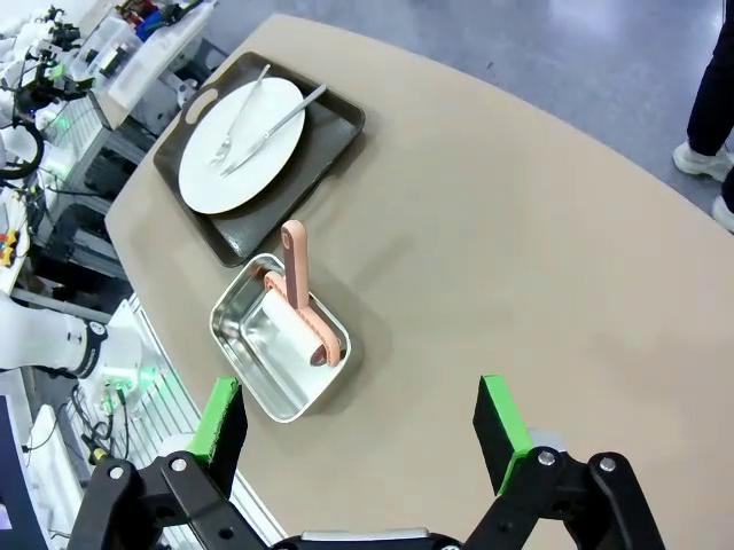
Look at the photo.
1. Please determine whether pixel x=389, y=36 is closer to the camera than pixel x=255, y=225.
no
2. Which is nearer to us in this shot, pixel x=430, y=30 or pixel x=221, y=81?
pixel x=221, y=81
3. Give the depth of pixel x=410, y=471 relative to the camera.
1.3 feet
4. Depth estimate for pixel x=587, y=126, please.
4.3 feet
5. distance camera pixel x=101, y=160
5.8 feet
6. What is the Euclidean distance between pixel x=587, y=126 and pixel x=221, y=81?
4.1 feet
